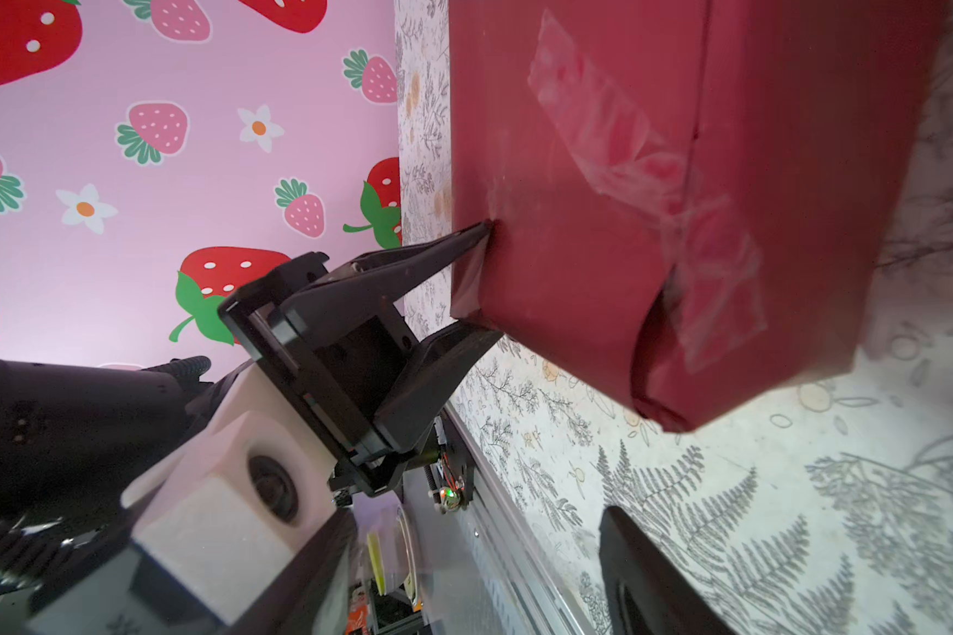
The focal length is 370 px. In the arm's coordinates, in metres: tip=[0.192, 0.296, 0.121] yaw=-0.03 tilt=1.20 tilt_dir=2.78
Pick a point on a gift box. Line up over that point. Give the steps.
Gift box: at (683, 144)
Going straight down, the gripper lands at: (475, 529)
Error right in the image ~ 0.030 m
Error up in the image ~ 0.083 m
Image right, in the arm's axes = (cos(yaw), sin(yaw)) = (cos(-0.03), sin(-0.03)) = (1.000, -0.030)
Image up, in the arm's axes = (-sin(yaw), cos(yaw)) = (0.030, 1.000)
Move = error right * image right + error up * image up = 0.030 * (1.000, -0.030) + 0.083 * (0.030, 1.000) = (0.032, 0.082) m
Target = tip + move = (0.192, 0.296) + (0.032, 0.082) = (0.224, 0.378) m
Length of the move = sqrt(0.032**2 + 0.082**2) = 0.088 m
Already lined up (within 0.02 m)? 0.088 >= 0.02, so no
